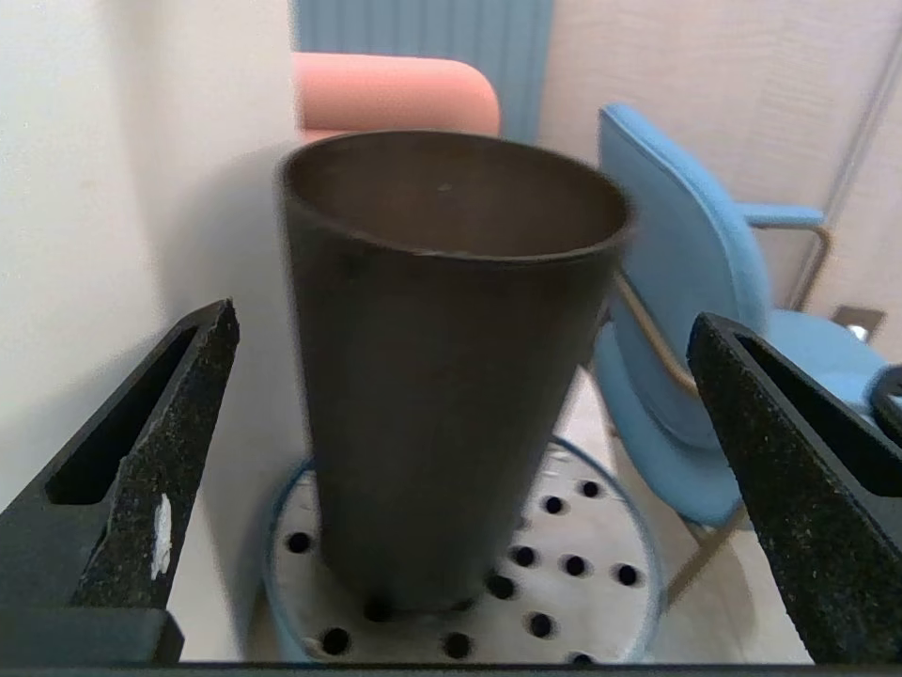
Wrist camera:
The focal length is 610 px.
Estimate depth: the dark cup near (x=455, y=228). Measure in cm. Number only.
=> 17.5
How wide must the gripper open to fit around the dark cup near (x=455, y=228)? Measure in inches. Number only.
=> 2.7
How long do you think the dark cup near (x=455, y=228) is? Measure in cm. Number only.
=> 12.6
